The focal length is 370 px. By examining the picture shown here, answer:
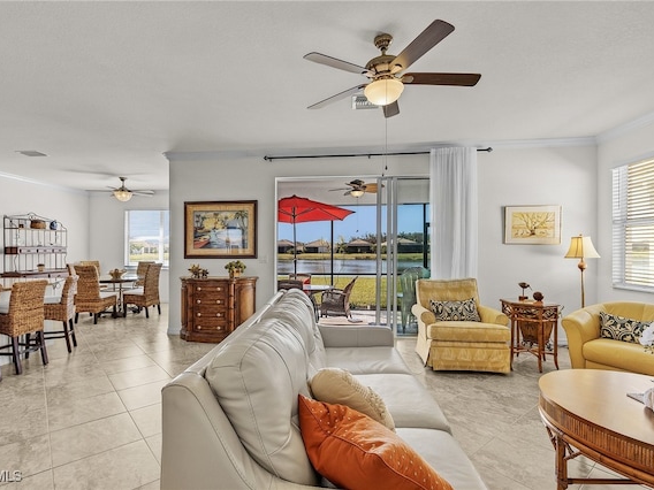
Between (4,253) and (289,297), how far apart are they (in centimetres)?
671

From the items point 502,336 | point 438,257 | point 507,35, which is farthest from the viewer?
point 438,257

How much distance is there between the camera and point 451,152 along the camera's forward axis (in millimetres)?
4982

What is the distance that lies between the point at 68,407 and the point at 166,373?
96cm

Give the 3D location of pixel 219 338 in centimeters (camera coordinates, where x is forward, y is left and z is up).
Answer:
(491, 145, -126)

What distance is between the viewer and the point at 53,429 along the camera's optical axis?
2516 millimetres

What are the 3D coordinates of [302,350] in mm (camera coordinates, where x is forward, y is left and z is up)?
(1632, 112, -467)

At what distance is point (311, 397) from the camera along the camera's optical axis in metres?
1.46

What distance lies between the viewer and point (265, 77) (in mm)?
2984

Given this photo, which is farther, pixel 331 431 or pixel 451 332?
pixel 451 332

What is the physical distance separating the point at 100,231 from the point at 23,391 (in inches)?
249

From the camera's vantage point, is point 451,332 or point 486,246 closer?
point 451,332

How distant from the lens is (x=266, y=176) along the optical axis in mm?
5298

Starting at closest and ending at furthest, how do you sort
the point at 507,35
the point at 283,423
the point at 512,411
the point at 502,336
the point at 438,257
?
the point at 283,423 → the point at 507,35 → the point at 512,411 → the point at 502,336 → the point at 438,257

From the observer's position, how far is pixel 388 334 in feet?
10.5

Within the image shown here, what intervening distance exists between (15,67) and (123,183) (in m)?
4.93

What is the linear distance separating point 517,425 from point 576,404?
3.34ft

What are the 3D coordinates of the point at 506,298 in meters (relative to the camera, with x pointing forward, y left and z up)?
(5.02, -2.37, -0.71)

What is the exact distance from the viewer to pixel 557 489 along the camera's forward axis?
1.92 meters

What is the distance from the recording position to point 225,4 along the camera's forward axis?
208cm

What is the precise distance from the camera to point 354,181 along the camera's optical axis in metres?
5.77

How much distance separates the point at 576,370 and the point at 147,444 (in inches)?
112

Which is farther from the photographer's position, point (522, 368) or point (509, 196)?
point (509, 196)
